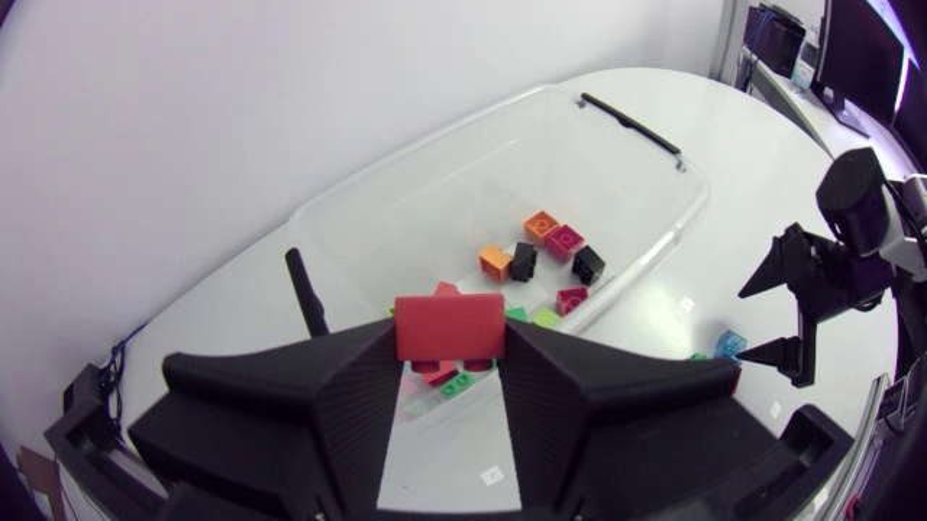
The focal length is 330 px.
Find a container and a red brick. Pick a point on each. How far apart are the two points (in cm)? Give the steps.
Container: pixel (659, 217), depth ≈ 24.4 cm
Red brick: pixel (451, 326), depth ≈ 9.6 cm
Gap in the image plane ≈ 18.7 cm
Depth gap = 24.4 - 9.6 = 14.8 cm
Distance = √(gap in the image plane² + depth gap²) = √(18.7² + 14.8²) = 23.8 cm
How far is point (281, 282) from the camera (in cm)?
42.2
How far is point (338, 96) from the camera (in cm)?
42.7
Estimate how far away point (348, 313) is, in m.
0.228
